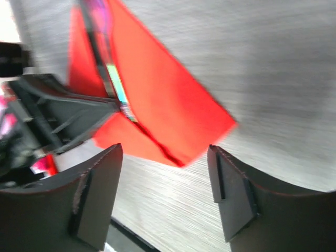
the depth at the spot at 243,25?
Options: 1.040 metres | 0.123 metres | 0.510 metres | 0.250 metres
=> 0.123 metres
Along the viewing direction, how far away is the utensils at 108,64?
Options: 0.102 metres | 0.218 metres
=> 0.218 metres
how far between the spot at 111,29 and the utensils at 108,64
Options: 0.037 metres | 0.017 metres | 0.078 metres | 0.167 metres
=> 0.037 metres
